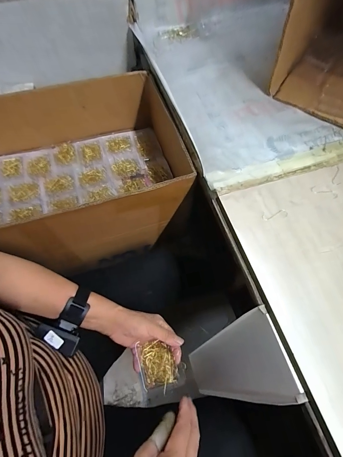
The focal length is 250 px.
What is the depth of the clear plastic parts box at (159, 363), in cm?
42.9
